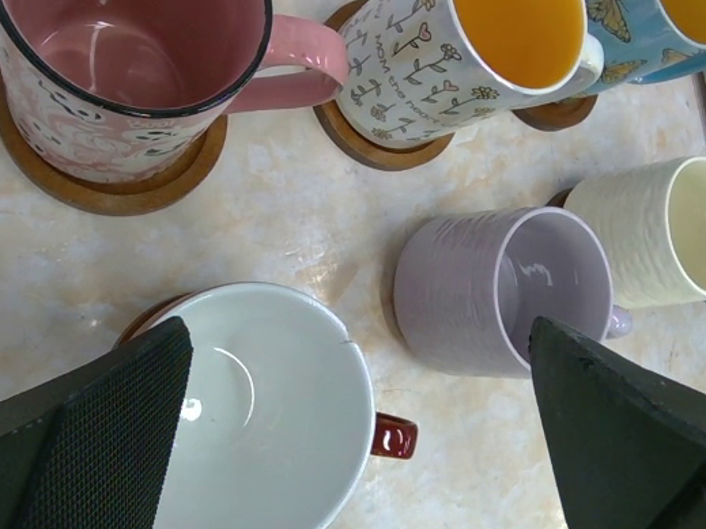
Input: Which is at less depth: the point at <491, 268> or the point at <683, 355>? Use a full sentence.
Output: In the depth comparison of the point at <491, 268> and the point at <683, 355>, the closer one is the point at <491, 268>.
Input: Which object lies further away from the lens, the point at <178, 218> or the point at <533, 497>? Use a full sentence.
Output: Out of the point at <178, 218> and the point at <533, 497>, the one further from the camera is the point at <533, 497>.
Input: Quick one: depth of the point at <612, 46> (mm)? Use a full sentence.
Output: The camera is separated from the point at <612, 46> by 354 millimetres.
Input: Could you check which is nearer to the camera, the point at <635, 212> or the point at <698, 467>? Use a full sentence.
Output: In the depth comparison of the point at <635, 212> and the point at <698, 467>, the closer one is the point at <698, 467>.
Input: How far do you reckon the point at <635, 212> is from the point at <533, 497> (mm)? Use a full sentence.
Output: A string stretched from the point at <635, 212> to the point at <533, 497> would measure 210 millimetres.
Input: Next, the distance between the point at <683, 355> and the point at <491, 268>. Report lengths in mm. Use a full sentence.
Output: Taking depth into account, the point at <683, 355> and the point at <491, 268> are 315 millimetres apart.
